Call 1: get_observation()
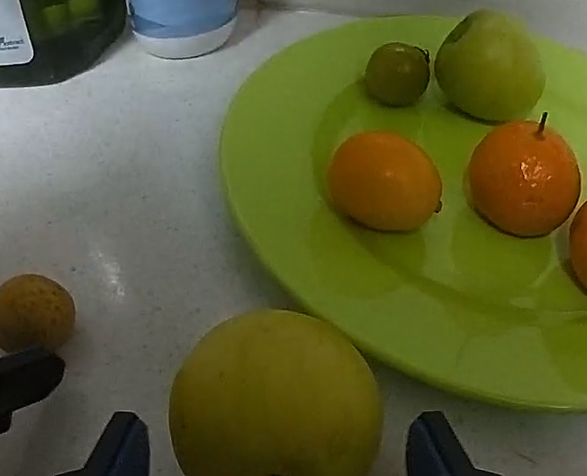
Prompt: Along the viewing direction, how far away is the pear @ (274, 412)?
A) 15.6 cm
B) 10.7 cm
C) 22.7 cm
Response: B) 10.7 cm

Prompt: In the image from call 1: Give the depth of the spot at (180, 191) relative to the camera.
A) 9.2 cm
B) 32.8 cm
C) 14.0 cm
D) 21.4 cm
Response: D) 21.4 cm

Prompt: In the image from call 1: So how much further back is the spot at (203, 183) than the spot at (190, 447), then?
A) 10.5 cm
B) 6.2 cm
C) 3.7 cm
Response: A) 10.5 cm

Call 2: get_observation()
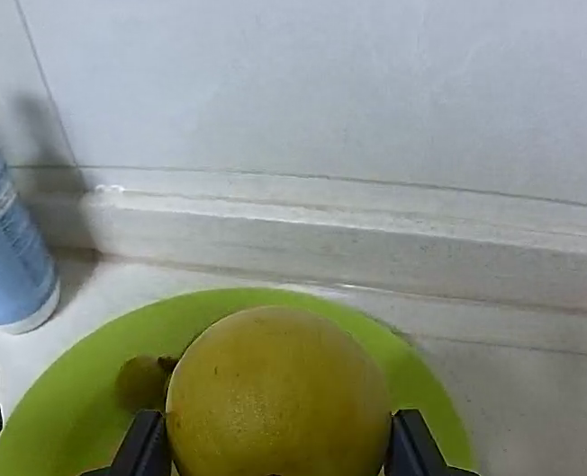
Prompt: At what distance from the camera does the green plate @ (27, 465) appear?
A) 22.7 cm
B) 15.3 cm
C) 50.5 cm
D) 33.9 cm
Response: A) 22.7 cm

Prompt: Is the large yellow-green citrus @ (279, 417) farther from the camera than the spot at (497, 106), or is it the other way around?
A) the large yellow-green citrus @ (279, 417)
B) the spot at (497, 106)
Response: B) the spot at (497, 106)

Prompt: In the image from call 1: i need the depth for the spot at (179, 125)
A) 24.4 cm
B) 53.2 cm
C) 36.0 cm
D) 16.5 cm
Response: A) 24.4 cm

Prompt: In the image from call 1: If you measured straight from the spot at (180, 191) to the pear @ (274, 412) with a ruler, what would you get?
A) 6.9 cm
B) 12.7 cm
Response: B) 12.7 cm

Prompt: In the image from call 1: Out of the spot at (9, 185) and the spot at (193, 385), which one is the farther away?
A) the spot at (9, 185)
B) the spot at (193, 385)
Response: A) the spot at (9, 185)

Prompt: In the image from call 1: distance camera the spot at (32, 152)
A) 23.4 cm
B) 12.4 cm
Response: A) 23.4 cm

